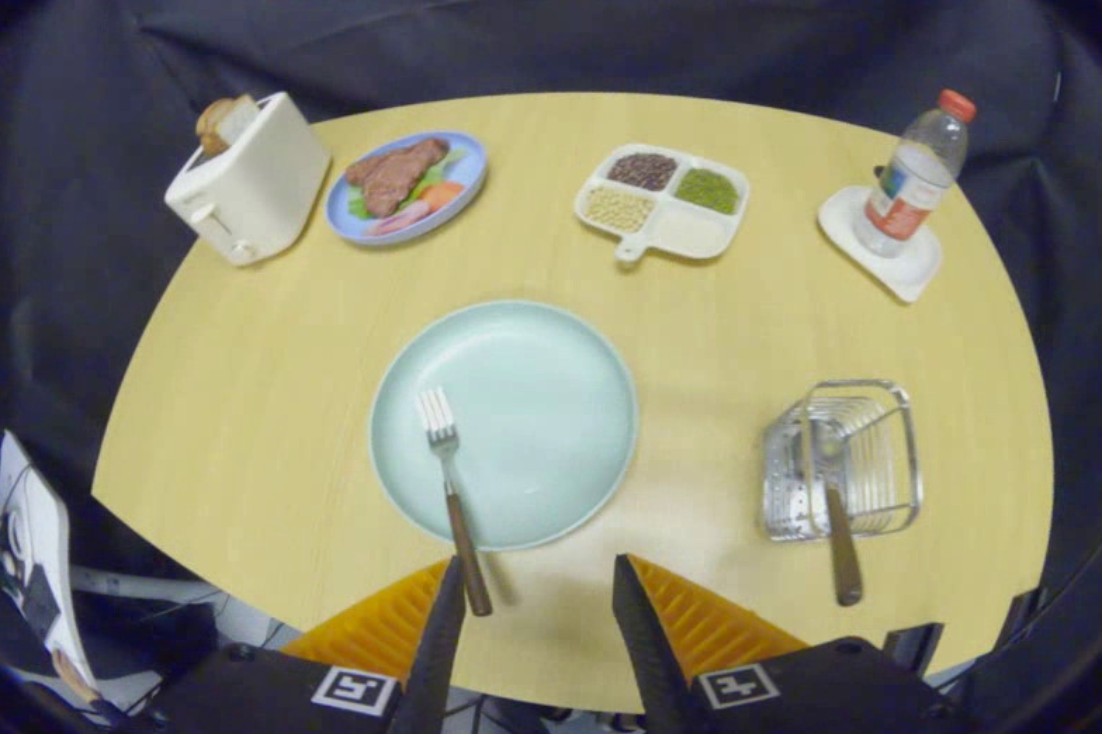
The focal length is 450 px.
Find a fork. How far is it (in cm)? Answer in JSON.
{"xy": [432, 402], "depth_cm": 34.9}
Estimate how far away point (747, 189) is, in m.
0.407
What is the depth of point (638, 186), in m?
0.433
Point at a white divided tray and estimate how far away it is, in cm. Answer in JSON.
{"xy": [669, 227], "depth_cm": 40.0}
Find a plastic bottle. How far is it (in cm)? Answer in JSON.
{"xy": [901, 194], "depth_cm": 28.0}
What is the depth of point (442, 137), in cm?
50.2
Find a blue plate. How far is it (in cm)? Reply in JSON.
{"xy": [532, 374], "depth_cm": 35.3}
